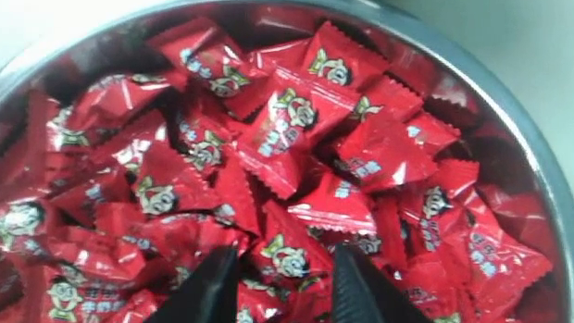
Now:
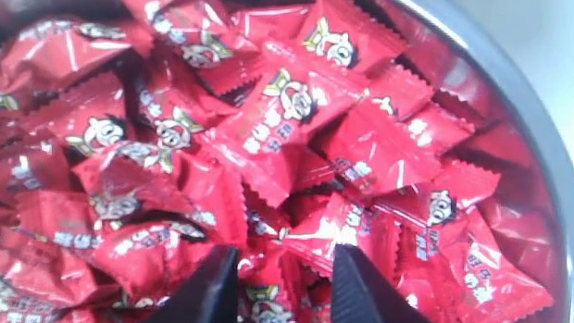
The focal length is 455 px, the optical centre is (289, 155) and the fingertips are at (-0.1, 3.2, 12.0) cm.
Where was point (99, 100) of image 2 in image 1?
[148, 132]
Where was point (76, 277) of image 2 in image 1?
[130, 259]
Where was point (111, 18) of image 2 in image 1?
[155, 69]
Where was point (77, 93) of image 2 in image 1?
[132, 128]
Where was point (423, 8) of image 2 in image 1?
[405, 34]
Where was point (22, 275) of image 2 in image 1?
[88, 261]
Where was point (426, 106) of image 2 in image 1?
[417, 114]
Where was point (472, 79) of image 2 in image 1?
[459, 86]
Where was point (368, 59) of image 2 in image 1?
[359, 77]
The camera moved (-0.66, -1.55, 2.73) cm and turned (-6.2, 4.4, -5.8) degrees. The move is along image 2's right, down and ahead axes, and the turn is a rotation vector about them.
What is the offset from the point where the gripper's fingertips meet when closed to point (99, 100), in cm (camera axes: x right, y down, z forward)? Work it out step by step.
Same point in image 1: (148, 132)
Lens distortion: small
With the camera's turn undone = (148, 132) rotated by (6.2, -4.4, 5.8) degrees = (112, 64)
Parallax in y = 64 - 100 = -36 px
Pixels from centre = 64 - 155 = -91 px
Depth = (focal length * move down - pixels from centre * move ahead) / parallax = (455 * (-1.55) - (-91) * 2.73) / (-36) = (-705.25 - (-248.43)) / (-36) = -456.82 / (-36) = 12.7 cm
Right of the camera = (x - centre x) * depth / focal length = (99 - 289) * 12.7 / 455 = -5.3 cm
Down from the camera = (y - centre y) * depth / focal length = (100 - 155) * 12.7 / 455 = -1.5 cm
Offset = (right, down, depth) - fingertips = (-5.3, -1.5, 12.7) - (-0.1, 3.2, 12.0) = (-5.2, -4.7, 0.7) cm
Between the fingers? no
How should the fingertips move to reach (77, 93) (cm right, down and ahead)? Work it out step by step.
Same point in image 1: (132, 128)
Lens distortion: small
With the camera's turn undone = (132, 128) rotated by (6.2, -4.4, 5.8) degrees = (95, 58)
Parallax in y = 58 - 93 = -35 px
Pixels from centre = 58 - 155 = -97 px
Depth = (focal length * move down - pixels from centre * move ahead) / parallax = (455 * (-1.55) - (-97) * 2.73) / (-35) = (-705.25 - (-264.81)) / (-35) = -440.44 / (-35) = 12.6 cm
Right of the camera = (x - centre x) * depth / focal length = (77 - 289) * 12.6 / 455 = -5.9 cm
Down from the camera = (y - centre y) * depth / focal length = (93 - 155) * 12.6 / 455 = -1.7 cm
Offset = (right, down, depth) - fingertips = (-5.9, -1.7, 12.6) - (-0.1, 3.2, 12.0) = (-5.8, -4.9, 0.6) cm
Between the fingers? no
